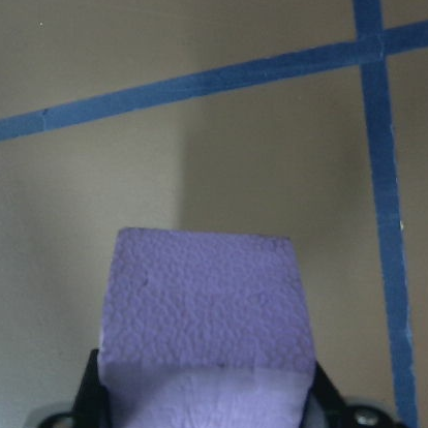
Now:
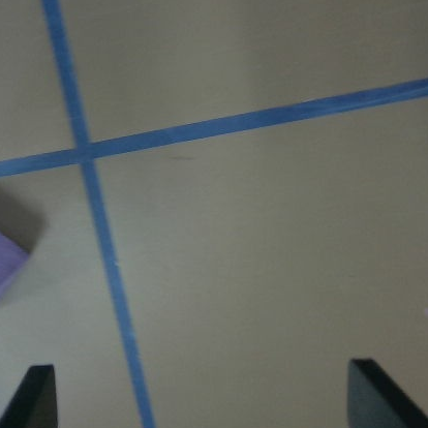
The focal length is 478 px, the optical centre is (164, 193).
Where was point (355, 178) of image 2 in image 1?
out of view
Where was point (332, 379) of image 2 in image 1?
out of view
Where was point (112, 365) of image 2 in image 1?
hidden
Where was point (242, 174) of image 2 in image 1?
out of view
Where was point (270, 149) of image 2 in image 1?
out of view
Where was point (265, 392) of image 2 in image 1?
out of view
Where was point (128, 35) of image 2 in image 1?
out of view
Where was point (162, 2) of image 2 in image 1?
out of view
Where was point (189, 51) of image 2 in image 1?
out of view
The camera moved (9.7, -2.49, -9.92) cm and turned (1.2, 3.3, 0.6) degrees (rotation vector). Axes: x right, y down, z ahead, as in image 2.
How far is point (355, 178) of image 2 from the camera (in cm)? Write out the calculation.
In image 1: out of view, so can't triangulate
Depth ≈ 27.8 cm
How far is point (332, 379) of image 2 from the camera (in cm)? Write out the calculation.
In image 1: out of view, so can't triangulate
Depth ≈ 32.2 cm
